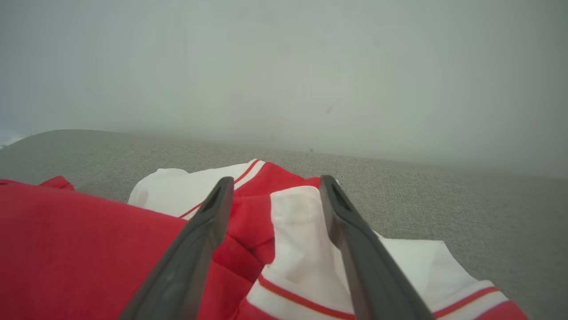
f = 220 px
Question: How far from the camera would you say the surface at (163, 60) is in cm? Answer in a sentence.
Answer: Judging by eye, the surface at (163, 60) is 38.6 cm from the camera.

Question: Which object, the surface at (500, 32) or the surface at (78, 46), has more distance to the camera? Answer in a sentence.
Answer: Out of the surface at (500, 32) and the surface at (78, 46), the one further from the camera is the surface at (78, 46).

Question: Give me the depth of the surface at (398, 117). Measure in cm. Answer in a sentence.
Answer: The scene depth at the surface at (398, 117) is 36.0 cm.

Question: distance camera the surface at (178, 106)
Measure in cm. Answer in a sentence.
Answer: In this image, the depth of the surface at (178, 106) is roughly 43.0 cm.

